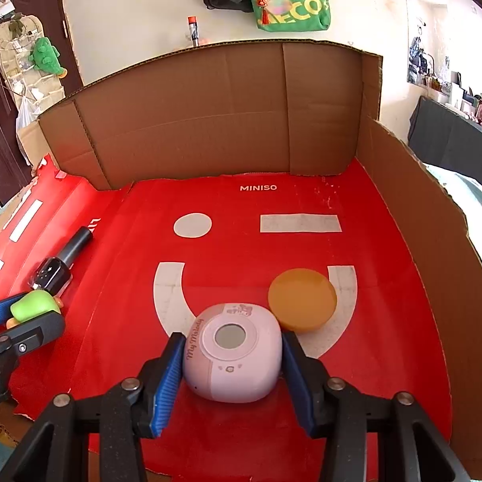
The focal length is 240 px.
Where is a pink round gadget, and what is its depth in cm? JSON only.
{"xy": [232, 361], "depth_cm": 9.7}
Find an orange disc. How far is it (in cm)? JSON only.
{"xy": [302, 298], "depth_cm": 12.4}
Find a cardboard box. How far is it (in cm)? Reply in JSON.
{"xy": [296, 106], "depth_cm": 16.9}
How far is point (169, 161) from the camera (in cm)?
22.9
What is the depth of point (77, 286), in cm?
16.9
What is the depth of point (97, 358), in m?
0.131
